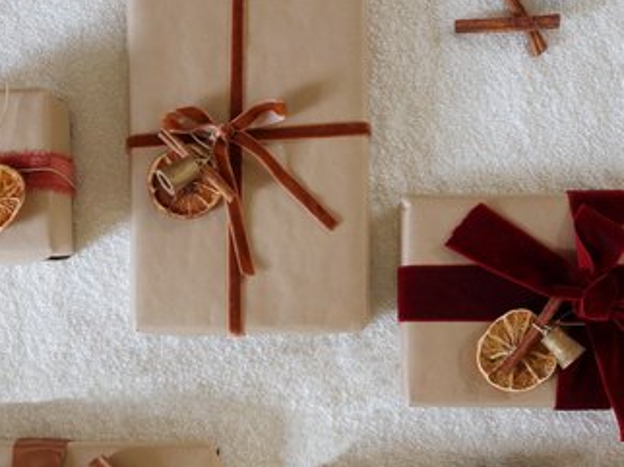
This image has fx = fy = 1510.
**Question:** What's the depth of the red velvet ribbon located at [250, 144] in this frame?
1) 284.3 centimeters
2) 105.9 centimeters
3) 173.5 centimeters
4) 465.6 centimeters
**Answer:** 2

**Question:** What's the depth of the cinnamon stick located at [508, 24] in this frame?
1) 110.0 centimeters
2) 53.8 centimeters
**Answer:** 1

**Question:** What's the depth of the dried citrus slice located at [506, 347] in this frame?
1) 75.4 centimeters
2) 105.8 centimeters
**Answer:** 2

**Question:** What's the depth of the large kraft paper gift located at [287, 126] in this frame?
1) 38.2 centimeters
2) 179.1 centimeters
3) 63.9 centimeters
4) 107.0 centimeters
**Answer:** 4

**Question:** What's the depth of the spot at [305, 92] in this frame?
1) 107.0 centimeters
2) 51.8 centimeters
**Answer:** 1

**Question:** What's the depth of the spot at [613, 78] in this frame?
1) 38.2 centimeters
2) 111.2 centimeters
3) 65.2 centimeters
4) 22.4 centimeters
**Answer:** 2

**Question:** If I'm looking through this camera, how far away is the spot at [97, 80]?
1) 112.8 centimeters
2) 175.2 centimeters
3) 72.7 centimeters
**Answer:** 1

